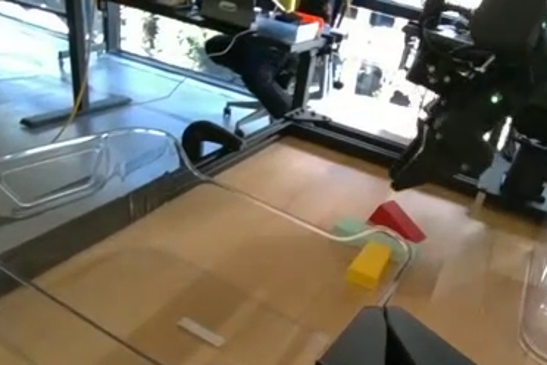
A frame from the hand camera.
**Along the gripper's pointing direction, how far is the fingertip plane from the yellow block near x=366, y=268?
A) 4 inches
B) 13 inches
C) 6 inches
D) 9 inches**
B)

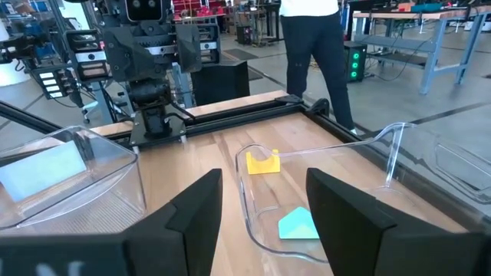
**Along the gripper's pointing direction, how far is the fingertip plane from the small yellow block?
A) 25 inches
B) 12 inches
C) 6 inches**
B)

